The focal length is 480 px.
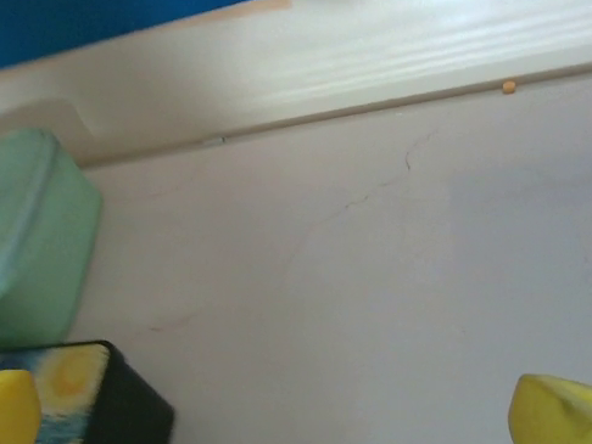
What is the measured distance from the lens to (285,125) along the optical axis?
21.53 inches

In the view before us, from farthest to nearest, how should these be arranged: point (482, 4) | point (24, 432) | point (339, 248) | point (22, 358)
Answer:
point (482, 4) > point (339, 248) > point (22, 358) > point (24, 432)

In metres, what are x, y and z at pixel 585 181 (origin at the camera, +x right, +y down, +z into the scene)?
(0.212, -0.029, 0.361)

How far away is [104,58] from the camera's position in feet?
1.660

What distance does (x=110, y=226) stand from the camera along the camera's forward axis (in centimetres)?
47.7

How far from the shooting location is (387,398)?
0.944 ft

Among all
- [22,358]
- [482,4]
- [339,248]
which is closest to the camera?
[22,358]

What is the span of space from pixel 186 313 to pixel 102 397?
0.133 metres

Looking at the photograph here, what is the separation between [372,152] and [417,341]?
198 mm

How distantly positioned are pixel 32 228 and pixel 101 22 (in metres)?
0.233

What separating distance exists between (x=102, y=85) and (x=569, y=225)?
47.6 centimetres

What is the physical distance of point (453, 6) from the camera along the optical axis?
441 mm

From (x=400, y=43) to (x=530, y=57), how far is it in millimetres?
124

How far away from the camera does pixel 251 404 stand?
1.008 feet

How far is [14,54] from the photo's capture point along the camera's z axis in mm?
510

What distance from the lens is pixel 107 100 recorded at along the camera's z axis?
21.38 inches

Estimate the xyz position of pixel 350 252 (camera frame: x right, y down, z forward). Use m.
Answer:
(0.041, 0.023, 0.372)

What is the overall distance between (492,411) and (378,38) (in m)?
0.347

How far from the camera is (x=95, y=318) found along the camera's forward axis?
1.298ft

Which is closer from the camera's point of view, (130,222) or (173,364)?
(173,364)

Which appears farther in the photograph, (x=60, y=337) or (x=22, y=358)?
(x=60, y=337)

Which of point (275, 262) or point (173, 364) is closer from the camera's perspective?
point (173, 364)

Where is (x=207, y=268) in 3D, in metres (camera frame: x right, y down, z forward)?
(-0.075, 0.039, 0.401)
